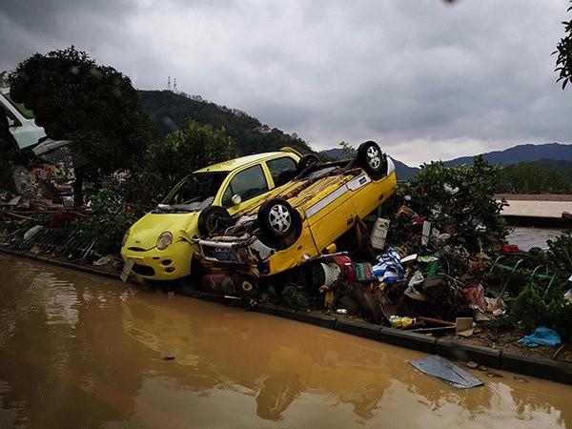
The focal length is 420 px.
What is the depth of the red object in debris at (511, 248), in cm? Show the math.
Edge pixels: (500, 250), (519, 248)
Real span ≈ 29.5 cm
Span in the image = √((519 - 500)² + (250 - 248)²) = 19 px
Distance = focal length · real span / span in the image = 420 · 29.5 / 19 = 652.1 cm
